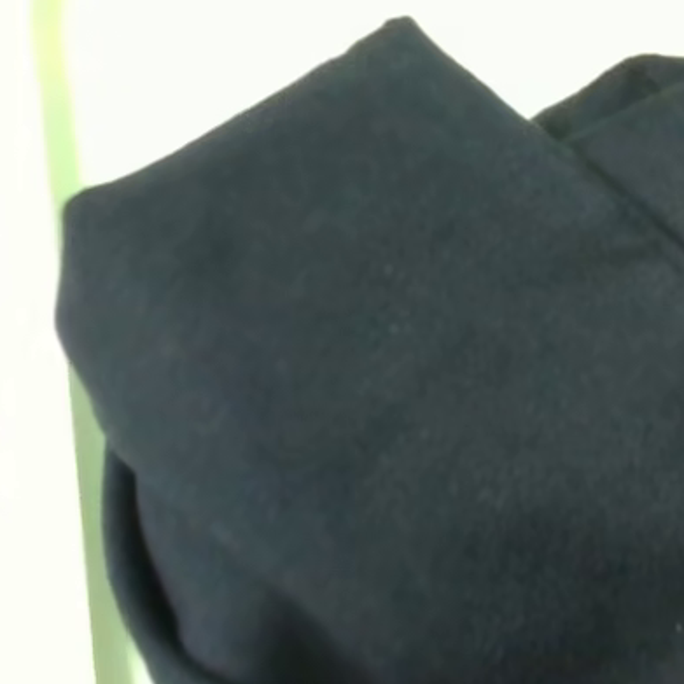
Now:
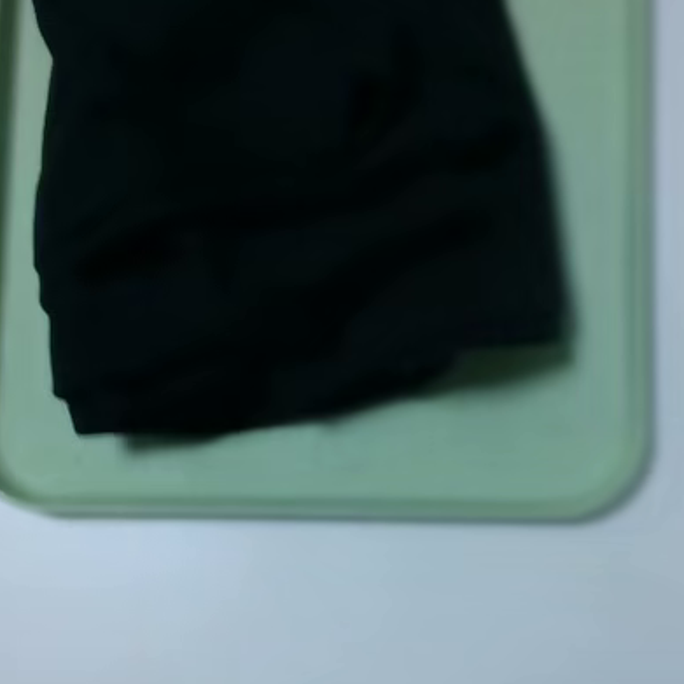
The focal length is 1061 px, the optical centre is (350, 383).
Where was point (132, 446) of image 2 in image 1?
out of view
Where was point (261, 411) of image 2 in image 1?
out of view
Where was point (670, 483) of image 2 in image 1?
out of view
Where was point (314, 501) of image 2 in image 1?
out of view
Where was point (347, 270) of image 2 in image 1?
out of view
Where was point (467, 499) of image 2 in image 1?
out of view
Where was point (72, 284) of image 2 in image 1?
out of view
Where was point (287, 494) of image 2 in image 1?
out of view
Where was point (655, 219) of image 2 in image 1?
out of view
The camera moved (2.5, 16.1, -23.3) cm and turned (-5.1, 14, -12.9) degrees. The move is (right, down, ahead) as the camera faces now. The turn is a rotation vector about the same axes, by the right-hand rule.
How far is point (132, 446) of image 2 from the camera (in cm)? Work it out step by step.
Same point in image 1: out of view, so can't triangulate
Depth by eye ≈ 42.6 cm
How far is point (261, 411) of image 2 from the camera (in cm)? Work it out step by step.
Same point in image 1: out of view, so can't triangulate
Depth by eye ≈ 40.7 cm
